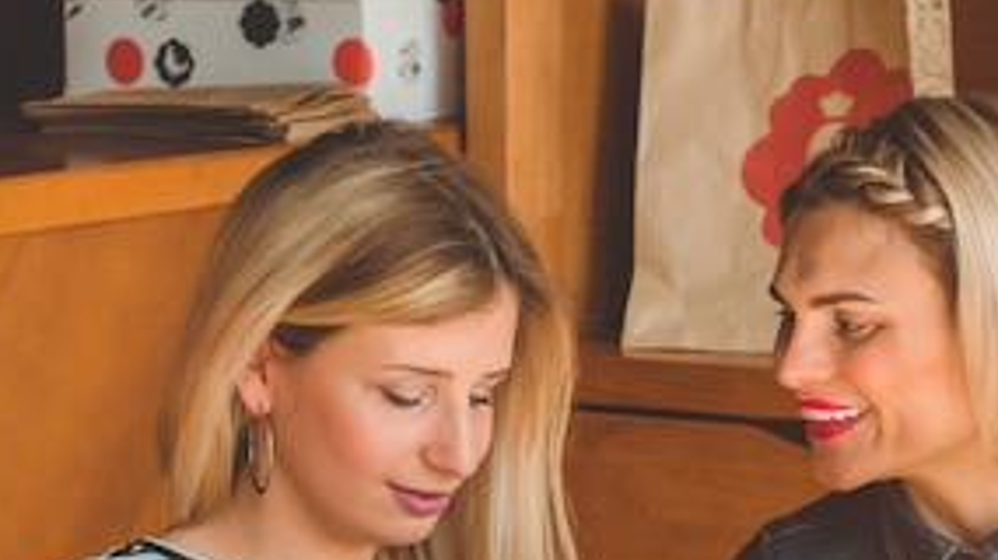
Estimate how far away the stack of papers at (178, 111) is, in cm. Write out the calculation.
Opposite edges: (24, 120), (376, 113)
Physical size ≈ 31.1 cm
Size in the image = √((376 − 24)² + (120 − 113)²) = 352 px
Focal length ≈ 3330 px
Distance = focal length × physical size ÷ size in the image = 3330 × 31.1 ÷ 352 = 294.2 cm
